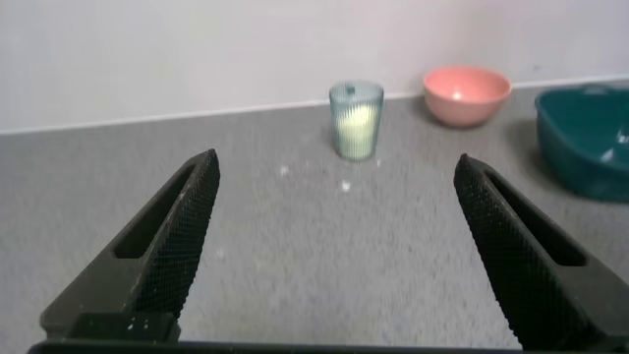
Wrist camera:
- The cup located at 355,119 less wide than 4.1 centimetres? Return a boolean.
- False
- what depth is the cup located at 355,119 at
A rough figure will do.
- 48 centimetres
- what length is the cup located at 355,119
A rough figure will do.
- 13 centimetres
